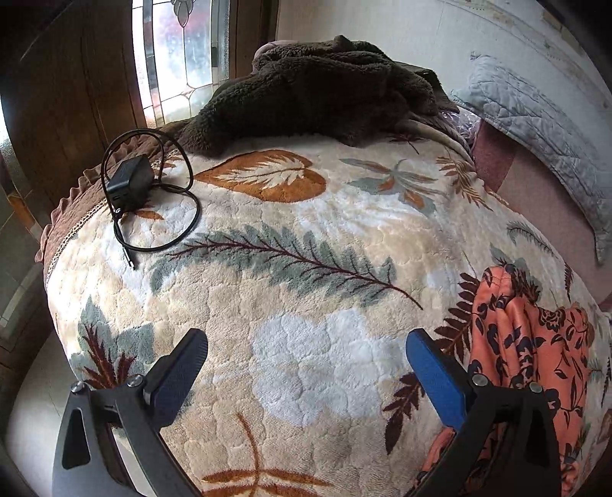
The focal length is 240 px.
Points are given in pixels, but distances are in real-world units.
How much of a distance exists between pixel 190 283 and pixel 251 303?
0.055m

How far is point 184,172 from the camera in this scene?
0.257 m

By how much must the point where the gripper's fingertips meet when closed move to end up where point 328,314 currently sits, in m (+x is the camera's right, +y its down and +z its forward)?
(0.018, 0.005, 0.050)

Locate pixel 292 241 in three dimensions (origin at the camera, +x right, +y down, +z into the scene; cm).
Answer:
(-1.2, -2.0, 21.9)

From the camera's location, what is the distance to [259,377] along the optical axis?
14.7 cm

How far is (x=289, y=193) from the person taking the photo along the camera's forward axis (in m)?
0.257

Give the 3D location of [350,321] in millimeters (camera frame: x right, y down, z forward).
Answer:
(35, 46, 178)

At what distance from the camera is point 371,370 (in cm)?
15.6

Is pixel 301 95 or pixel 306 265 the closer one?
pixel 306 265

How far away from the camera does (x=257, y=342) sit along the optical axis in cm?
16.1

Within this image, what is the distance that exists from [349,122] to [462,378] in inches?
15.47

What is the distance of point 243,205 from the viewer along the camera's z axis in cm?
23.7

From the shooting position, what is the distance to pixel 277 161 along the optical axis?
290mm

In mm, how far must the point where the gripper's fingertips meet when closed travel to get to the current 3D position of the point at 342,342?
55

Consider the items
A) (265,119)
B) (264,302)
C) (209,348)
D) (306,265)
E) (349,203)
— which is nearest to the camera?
(209,348)

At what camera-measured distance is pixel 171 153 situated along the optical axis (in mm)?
283

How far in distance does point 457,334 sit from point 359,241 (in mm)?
137

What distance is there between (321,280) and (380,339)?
69 millimetres

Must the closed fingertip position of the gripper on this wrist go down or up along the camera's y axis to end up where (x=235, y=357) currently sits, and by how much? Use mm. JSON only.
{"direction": "down", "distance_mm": 32}

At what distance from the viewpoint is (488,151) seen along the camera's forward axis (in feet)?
1.301

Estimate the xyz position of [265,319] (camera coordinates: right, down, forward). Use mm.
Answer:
(-30, 43, 172)

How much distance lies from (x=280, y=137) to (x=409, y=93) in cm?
33.3

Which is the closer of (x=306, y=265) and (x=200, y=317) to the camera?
(x=200, y=317)

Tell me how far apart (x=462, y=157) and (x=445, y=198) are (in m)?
0.250

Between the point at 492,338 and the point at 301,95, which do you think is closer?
the point at 492,338

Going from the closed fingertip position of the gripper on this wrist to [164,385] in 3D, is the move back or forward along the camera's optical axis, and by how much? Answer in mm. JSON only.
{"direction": "back", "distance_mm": 66}

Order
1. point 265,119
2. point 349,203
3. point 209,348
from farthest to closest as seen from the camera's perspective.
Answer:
point 265,119 > point 349,203 > point 209,348
